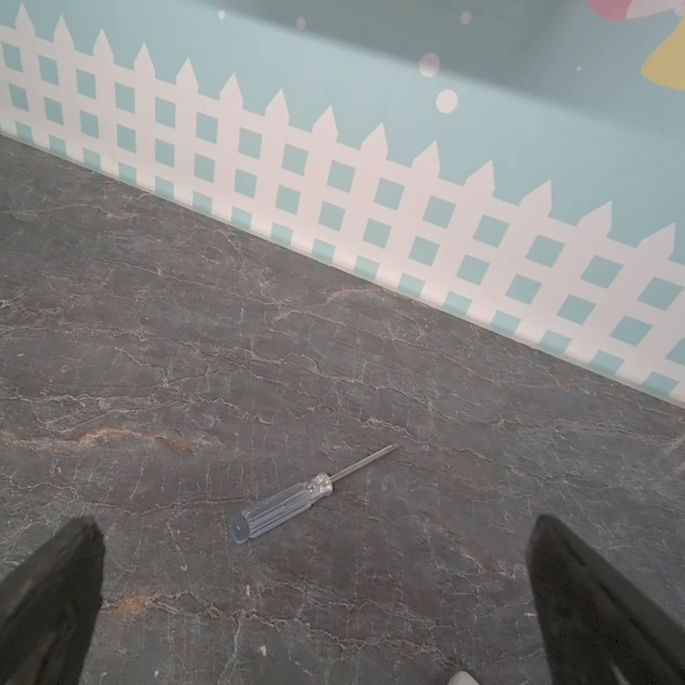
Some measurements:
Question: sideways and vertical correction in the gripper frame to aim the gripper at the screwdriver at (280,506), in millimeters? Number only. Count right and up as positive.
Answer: [-20, -171]

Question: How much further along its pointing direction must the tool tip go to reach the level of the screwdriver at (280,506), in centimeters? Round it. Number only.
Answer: 15

